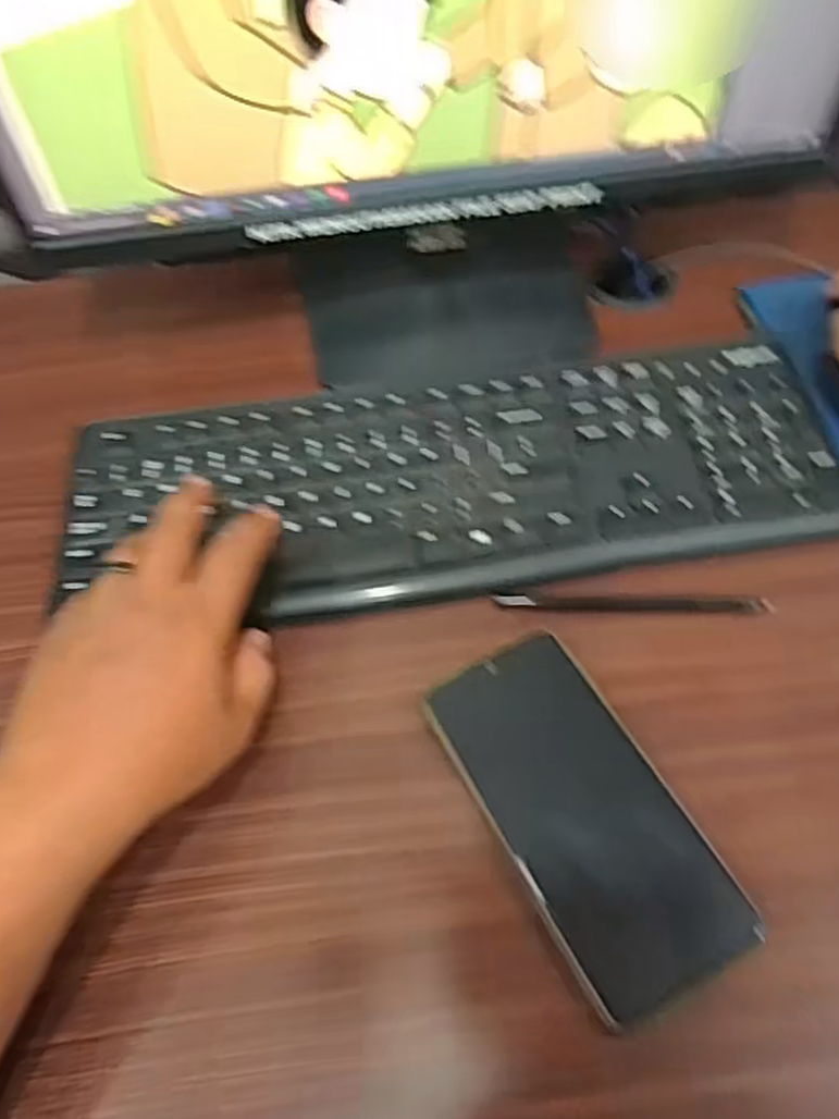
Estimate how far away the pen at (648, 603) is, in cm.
40.8
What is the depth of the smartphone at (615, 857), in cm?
34.1
